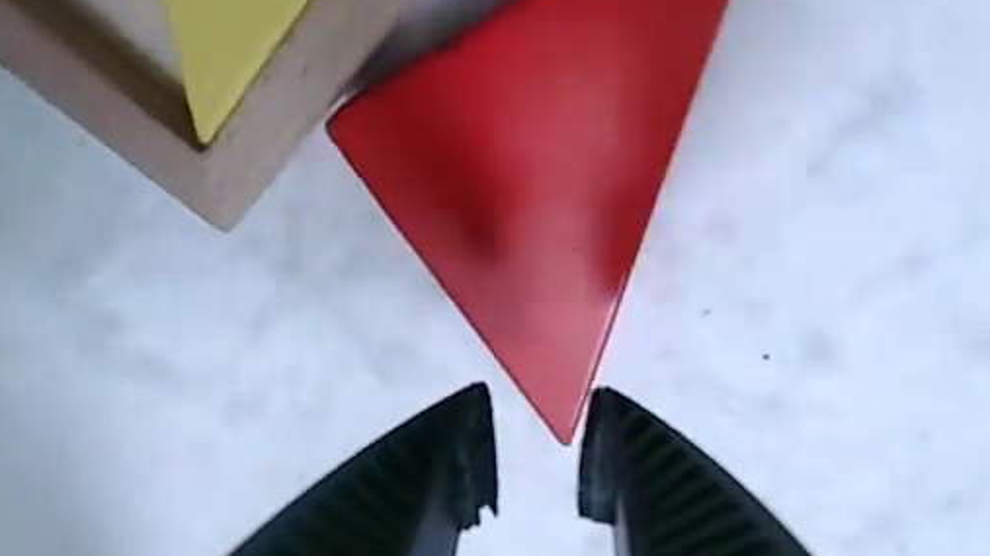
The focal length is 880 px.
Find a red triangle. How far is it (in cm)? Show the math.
Pixel: (555, 186)
Opposite edges: (416, 56), (673, 148)
Apparent span = √((673 − 416)² + (148 − 56)²) = 273 px
Physical span ≈ 3.9 cm
Depth = focal length × physical span ÷ apparent span = 880 × 3.9 ÷ 273 = 12.6 cm
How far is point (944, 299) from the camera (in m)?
0.146
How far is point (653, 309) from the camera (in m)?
0.152
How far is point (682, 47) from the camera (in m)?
0.118
